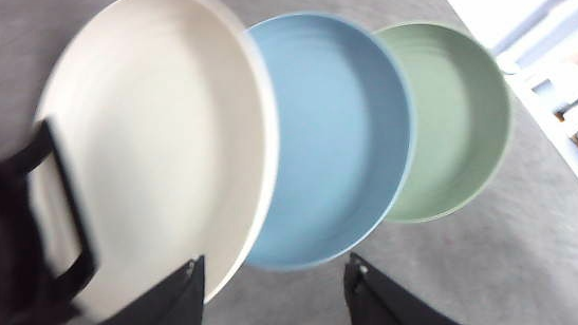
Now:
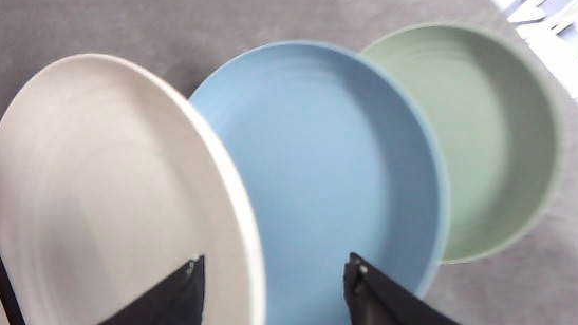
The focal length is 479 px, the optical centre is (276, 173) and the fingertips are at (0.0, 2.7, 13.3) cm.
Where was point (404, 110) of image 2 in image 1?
[393, 77]
